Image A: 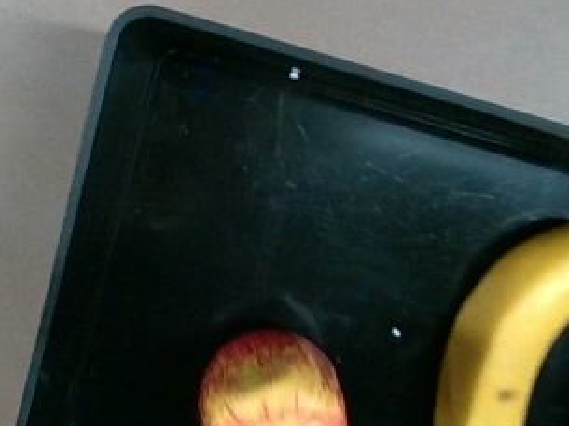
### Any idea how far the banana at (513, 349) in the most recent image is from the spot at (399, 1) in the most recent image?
Around 7 inches, point to point.

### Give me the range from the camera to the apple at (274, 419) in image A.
Around 12 inches.

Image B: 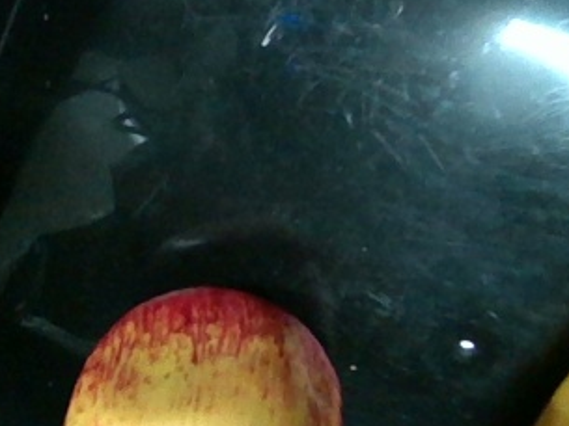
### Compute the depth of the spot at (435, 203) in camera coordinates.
It's roughly 8 inches from the lens.

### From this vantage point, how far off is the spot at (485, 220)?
Approximately 8 inches.

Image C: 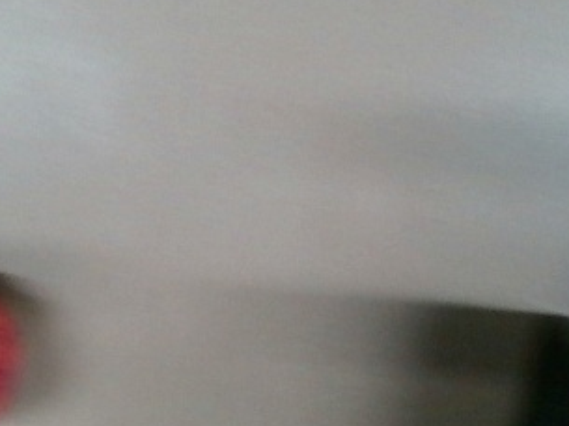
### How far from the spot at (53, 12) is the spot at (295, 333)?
Looks like 7 inches.

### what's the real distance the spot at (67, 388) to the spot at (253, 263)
Roughly 4 inches.

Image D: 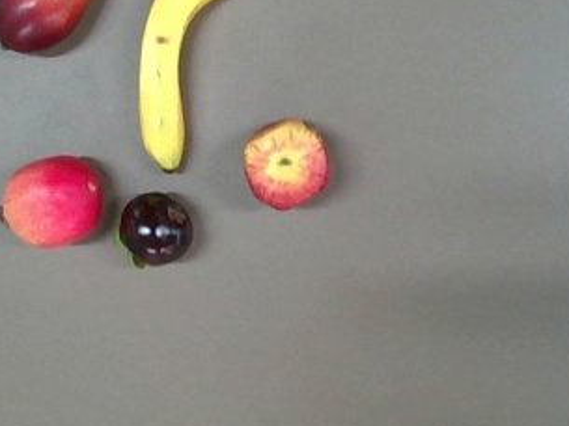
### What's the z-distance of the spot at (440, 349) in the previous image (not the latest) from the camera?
I'd estimate 13 inches.

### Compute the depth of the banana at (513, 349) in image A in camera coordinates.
It's roughly 13 inches from the lens.

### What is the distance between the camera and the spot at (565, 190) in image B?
Its depth is about 8 inches.

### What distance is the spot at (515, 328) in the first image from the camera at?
It's roughly 13 inches from the lens.

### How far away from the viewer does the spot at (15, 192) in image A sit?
The depth is 14 inches.

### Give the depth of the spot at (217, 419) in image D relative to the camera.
The depth is 25 inches.

